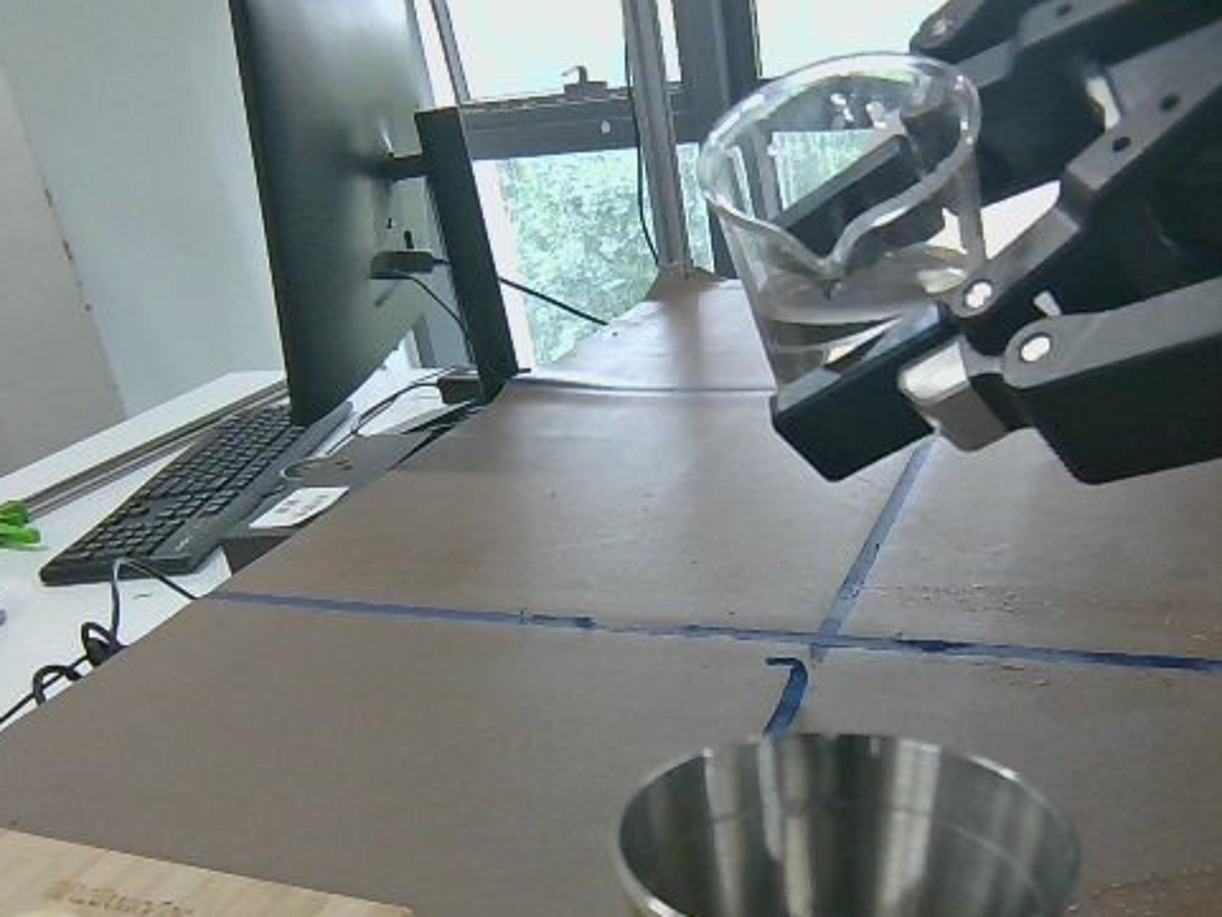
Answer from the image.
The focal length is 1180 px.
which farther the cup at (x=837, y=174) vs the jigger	The cup
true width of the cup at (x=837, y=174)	4.6 cm
